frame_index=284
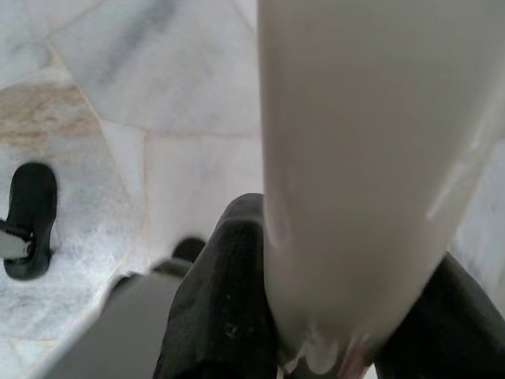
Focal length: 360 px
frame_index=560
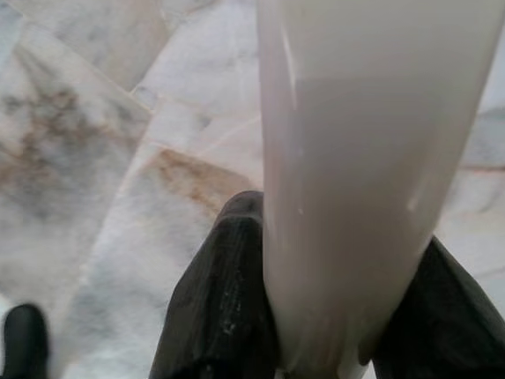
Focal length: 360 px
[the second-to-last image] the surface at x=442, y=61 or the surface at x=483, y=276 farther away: the surface at x=483, y=276
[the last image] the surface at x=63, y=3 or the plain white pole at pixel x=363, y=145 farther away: the surface at x=63, y=3
